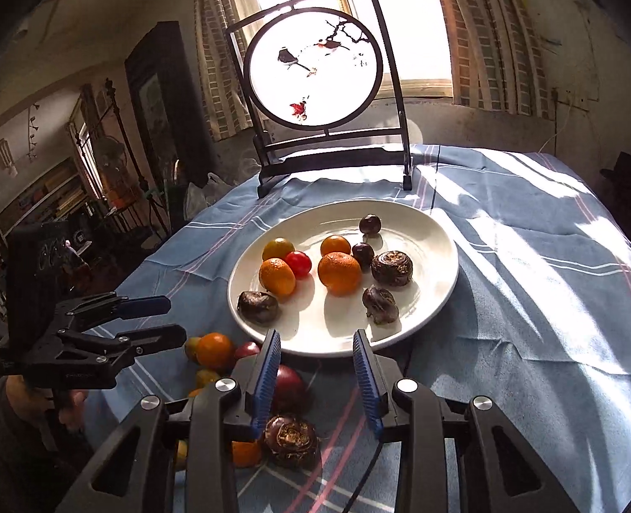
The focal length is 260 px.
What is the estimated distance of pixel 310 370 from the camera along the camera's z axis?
0.687 ft

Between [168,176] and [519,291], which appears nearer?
[519,291]

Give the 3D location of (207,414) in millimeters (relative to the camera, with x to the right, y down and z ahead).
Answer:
(-33, 47, 62)

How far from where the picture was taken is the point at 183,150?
4.779ft

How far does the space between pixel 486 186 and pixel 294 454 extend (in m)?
0.520

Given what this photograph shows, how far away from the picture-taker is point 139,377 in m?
0.234

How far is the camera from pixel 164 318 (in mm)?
317

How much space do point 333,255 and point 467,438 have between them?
0.721ft

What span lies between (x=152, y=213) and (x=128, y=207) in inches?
30.93

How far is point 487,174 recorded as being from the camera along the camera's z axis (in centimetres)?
45.4

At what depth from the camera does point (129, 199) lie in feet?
7.199

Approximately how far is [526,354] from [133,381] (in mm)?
424

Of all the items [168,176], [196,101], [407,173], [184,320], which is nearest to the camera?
[184,320]

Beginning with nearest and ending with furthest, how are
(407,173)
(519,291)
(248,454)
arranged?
(248,454) < (519,291) < (407,173)

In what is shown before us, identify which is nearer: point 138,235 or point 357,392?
point 357,392

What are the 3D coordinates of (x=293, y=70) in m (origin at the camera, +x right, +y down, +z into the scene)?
(-0.050, -0.409, 0.458)

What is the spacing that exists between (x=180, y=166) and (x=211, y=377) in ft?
5.683

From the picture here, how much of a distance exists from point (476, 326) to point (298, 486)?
0.196 m

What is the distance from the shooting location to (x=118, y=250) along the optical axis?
2.598 m

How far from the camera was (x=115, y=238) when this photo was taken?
2802 mm

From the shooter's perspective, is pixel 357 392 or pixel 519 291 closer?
pixel 357 392

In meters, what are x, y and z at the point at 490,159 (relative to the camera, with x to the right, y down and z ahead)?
(0.451, -0.260, 0.521)

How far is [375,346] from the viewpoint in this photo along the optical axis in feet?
0.581
